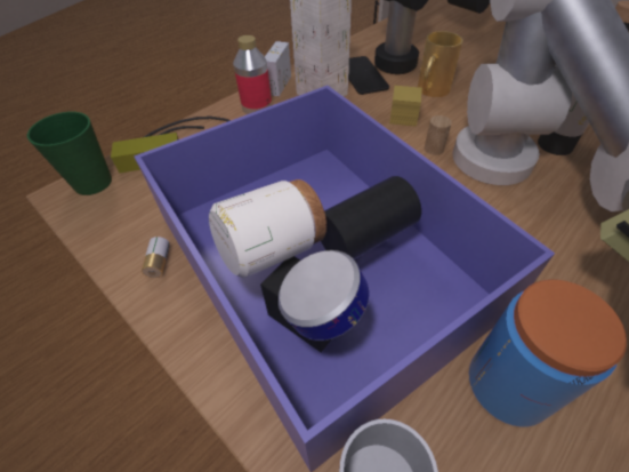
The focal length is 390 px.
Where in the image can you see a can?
[324, 295]

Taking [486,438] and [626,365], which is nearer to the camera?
[486,438]

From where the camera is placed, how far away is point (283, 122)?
1.959 feet

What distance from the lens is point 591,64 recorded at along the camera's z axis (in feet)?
1.498

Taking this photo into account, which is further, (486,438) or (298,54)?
(298,54)

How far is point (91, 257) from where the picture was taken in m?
0.555

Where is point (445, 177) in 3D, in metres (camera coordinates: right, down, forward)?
(0.158, -0.070, 0.465)

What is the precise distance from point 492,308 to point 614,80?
0.319 m

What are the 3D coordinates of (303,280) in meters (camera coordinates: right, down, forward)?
(-0.011, 0.043, 0.381)

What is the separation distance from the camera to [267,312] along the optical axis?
478mm

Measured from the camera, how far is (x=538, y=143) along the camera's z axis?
689 mm

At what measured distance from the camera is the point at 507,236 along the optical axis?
1.389 feet

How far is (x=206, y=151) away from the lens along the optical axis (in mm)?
553

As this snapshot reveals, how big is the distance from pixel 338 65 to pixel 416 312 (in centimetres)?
49.9

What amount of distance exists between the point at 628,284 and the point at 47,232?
1880 millimetres

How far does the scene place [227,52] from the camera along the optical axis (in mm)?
2625

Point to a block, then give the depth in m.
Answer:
(405, 105), 0.704 m

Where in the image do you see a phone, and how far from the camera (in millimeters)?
(365, 77), 837 millimeters

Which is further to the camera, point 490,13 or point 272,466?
point 490,13

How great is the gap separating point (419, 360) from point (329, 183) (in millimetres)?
360
